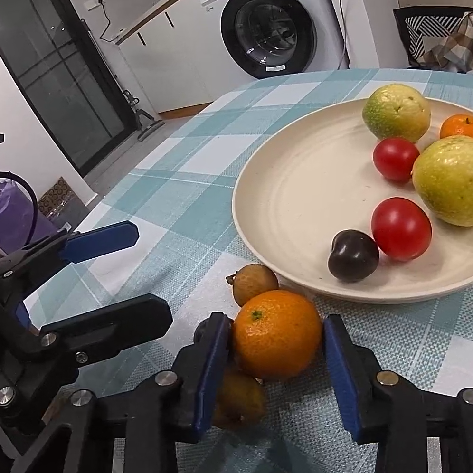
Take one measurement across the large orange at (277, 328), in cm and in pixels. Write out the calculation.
Physical span ≈ 3.8 cm
Opposite edges: (277, 289), (277, 379)
Span in pixels = 379 − 289 = 90 px
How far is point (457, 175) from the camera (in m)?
0.111
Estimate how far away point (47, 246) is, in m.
0.150
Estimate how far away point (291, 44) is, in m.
1.120
